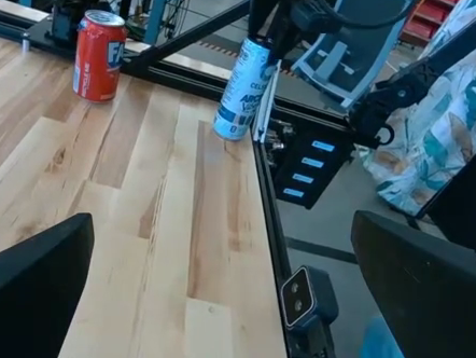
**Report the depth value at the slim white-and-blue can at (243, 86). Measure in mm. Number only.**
519

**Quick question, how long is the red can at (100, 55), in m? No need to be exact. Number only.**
0.13

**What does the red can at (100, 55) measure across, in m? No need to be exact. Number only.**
0.07

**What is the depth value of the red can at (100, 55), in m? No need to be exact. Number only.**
0.49

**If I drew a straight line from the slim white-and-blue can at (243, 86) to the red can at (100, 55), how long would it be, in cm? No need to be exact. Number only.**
21

